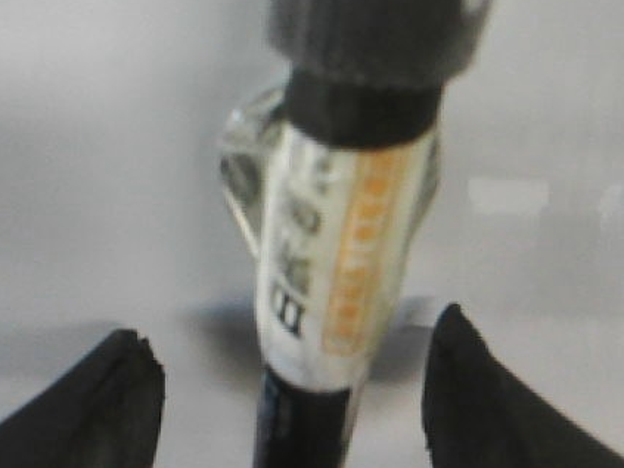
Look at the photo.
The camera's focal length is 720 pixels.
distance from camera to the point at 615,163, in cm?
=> 13.0
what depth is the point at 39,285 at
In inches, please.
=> 5.4
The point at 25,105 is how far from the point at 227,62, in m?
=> 0.034
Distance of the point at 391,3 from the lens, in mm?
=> 73
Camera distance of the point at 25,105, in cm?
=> 11.8
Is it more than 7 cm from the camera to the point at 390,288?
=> Yep.
